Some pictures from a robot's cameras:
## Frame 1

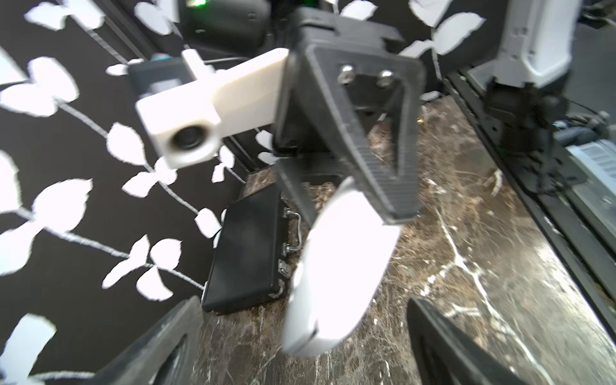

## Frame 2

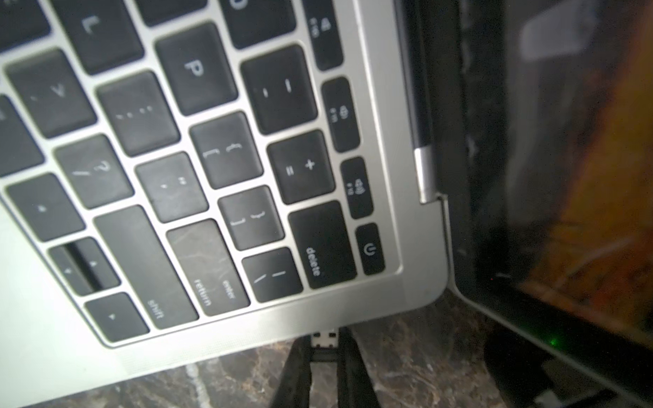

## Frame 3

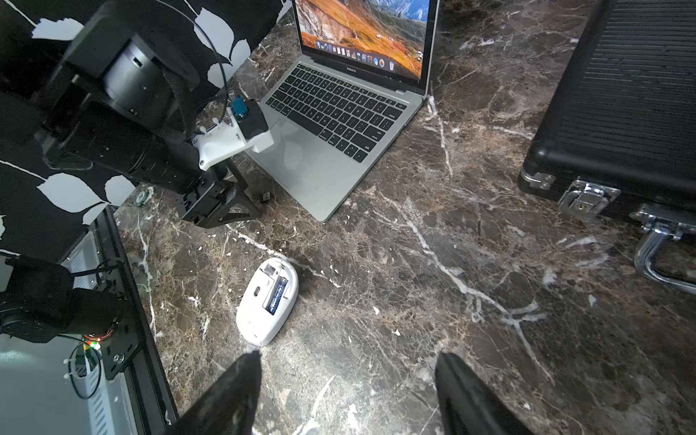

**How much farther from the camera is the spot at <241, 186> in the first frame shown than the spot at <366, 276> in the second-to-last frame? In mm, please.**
800 millimetres.

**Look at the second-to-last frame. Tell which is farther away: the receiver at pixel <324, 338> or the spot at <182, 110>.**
The receiver at pixel <324, 338>.

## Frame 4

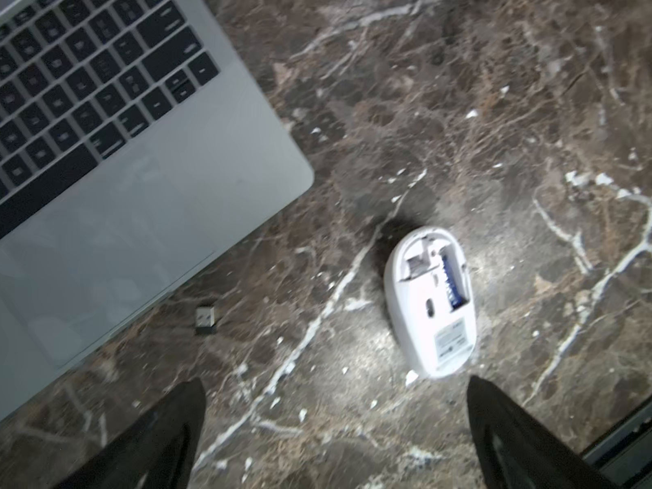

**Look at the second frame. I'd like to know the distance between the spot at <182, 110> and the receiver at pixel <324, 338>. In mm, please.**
Roughly 83 millimetres.

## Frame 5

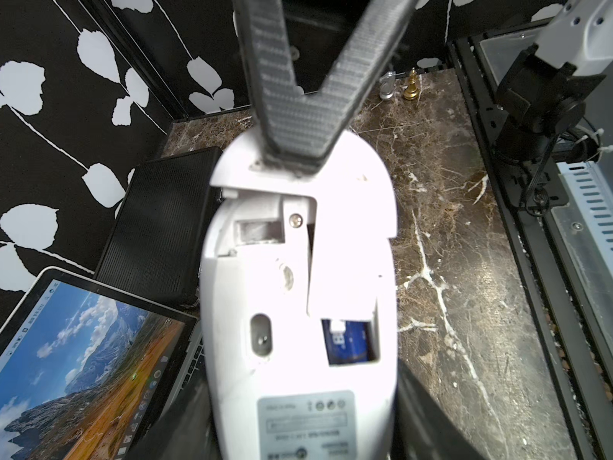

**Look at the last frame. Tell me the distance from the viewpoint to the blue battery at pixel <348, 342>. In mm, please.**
Roughly 73 millimetres.

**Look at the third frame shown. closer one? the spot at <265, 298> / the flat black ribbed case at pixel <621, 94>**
The flat black ribbed case at pixel <621, 94>.

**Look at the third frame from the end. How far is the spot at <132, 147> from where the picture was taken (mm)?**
Roughly 228 millimetres.

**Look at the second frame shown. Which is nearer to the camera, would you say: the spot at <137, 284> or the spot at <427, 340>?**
The spot at <137, 284>.

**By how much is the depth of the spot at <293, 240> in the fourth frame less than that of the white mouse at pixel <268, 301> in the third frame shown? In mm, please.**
86 millimetres.

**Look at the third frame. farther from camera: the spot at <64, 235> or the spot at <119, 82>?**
The spot at <64, 235>.

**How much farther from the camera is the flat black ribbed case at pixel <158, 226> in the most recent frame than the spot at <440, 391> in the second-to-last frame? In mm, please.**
248 millimetres.

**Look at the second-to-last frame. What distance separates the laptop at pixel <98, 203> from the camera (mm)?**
Roughly 188 millimetres.

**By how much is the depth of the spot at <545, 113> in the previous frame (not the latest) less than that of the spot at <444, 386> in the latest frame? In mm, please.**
117 millimetres.

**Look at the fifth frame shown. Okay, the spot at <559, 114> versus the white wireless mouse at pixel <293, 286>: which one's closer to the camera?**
The white wireless mouse at pixel <293, 286>.

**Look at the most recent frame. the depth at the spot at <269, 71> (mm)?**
Roughly 64 millimetres.

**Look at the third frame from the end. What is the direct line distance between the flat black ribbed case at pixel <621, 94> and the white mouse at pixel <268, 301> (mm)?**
Roughly 367 millimetres.

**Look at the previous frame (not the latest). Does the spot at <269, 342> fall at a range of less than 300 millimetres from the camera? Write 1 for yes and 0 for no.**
1

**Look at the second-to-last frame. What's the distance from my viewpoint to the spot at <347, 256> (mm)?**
Roughly 201 millimetres.

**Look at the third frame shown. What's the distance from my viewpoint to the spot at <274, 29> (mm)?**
Roughly 592 millimetres.

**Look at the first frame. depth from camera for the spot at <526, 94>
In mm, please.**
Roughly 291 millimetres.

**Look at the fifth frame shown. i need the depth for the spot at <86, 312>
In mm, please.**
Roughly 312 millimetres.

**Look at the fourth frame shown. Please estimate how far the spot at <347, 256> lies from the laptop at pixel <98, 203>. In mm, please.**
Roughly 173 millimetres.

